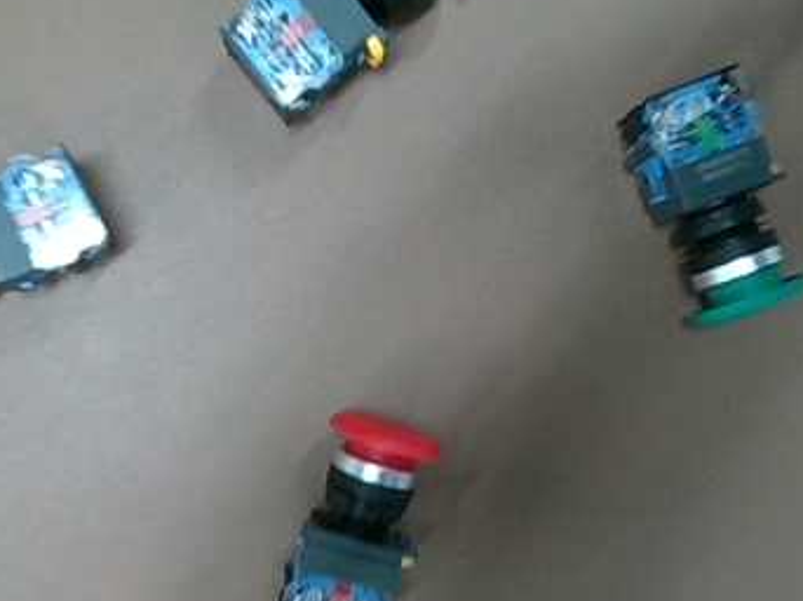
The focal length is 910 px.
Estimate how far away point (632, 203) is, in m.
0.318
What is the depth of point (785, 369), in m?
0.325
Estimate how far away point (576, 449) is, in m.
0.325
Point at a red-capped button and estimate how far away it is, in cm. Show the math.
Position in the image: (386, 442)
Opposite edges: (332, 424), (437, 459)
Apparent size = sqrt((437 - 332)^2 + (459 - 424)^2) = 111 px
Real size ≈ 3.6 cm
Depth = focal length * real size / apparent size = 910 * 3.6 / 111 = 29.5 cm
